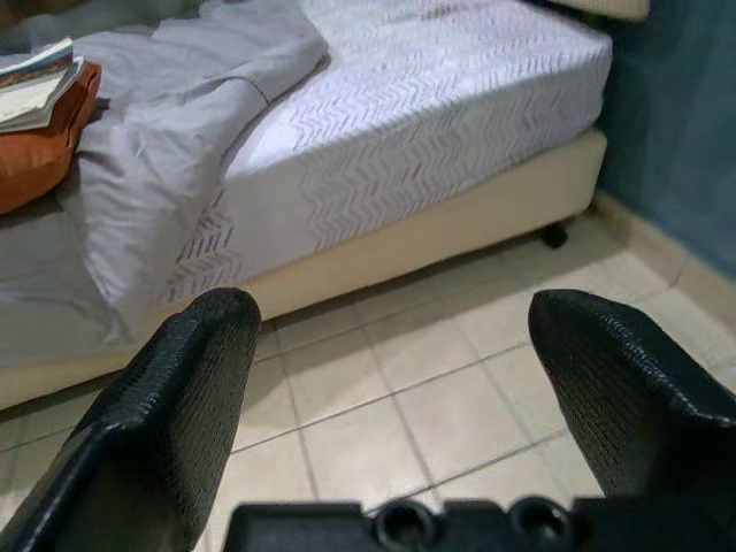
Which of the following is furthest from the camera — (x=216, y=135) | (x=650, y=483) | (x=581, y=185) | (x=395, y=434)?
(x=581, y=185)

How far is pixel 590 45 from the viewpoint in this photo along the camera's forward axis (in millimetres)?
810

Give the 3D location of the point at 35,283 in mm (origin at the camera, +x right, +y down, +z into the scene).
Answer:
(-501, 19, 700)

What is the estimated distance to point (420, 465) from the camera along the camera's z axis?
2.557ft

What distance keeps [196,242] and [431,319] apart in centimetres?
49.6

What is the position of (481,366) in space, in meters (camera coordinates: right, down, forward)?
(0.216, 0.182, 0.887)

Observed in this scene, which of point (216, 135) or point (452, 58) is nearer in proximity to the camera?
point (216, 135)

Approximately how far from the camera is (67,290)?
2.335 feet

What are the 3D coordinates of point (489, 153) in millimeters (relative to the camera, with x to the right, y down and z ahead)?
(220, -212, 841)

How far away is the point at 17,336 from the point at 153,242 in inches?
11.00

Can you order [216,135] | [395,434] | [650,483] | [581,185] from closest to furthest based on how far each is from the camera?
[650,483]
[216,135]
[395,434]
[581,185]

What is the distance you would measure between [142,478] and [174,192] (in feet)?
2.23

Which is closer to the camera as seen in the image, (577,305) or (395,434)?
(577,305)

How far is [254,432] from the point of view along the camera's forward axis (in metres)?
0.86

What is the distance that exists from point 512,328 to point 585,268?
236 millimetres

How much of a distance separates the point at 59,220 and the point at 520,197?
0.81 m

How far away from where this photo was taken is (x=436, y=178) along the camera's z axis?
83.6 cm

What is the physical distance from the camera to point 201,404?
2.77 inches

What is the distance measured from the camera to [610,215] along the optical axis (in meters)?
1.07

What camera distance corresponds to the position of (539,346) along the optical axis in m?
0.10

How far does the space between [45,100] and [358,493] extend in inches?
29.21

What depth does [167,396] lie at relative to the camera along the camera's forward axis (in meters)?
0.06

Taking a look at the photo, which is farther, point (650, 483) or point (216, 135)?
point (216, 135)
